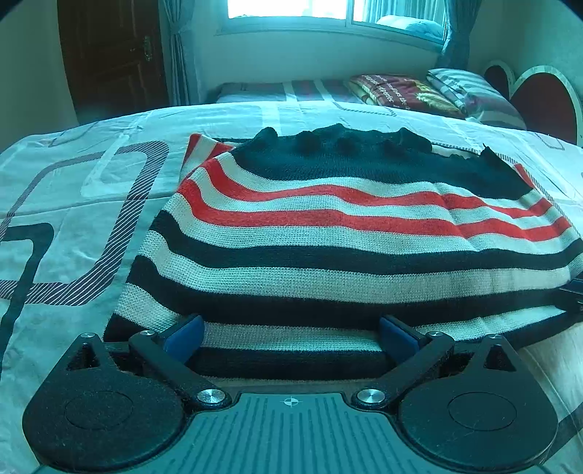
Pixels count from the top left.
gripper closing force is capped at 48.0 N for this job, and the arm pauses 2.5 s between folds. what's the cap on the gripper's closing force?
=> the closing force is capped at 48.0 N.
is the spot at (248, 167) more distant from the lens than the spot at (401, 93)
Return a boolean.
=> false
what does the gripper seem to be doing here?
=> it looks like it's folding or handling a striped knit garment.
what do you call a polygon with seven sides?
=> a heptagon
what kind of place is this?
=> it's a bedroom, with the work happening on top of a bed.
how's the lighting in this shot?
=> daylight, with a bright window behind
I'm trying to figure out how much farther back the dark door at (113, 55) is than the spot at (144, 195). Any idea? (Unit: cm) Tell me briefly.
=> The dark door at (113, 55) is farther by 92.1cm.
